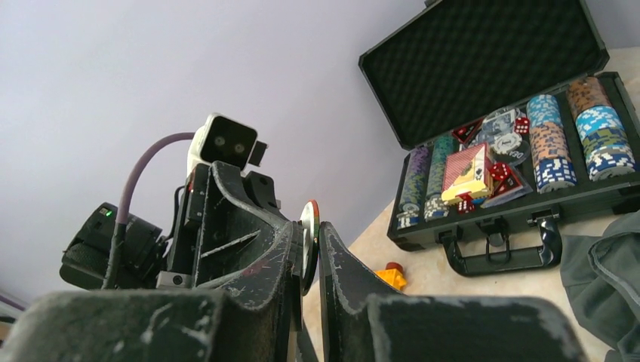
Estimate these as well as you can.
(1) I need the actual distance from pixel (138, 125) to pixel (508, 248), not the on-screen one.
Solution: 604 millimeters.
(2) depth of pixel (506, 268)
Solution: 397 millimeters.
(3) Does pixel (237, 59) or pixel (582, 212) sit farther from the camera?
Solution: Pixel (237, 59).
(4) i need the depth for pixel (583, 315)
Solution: 310 millimeters.
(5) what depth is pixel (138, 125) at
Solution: 570 millimeters.
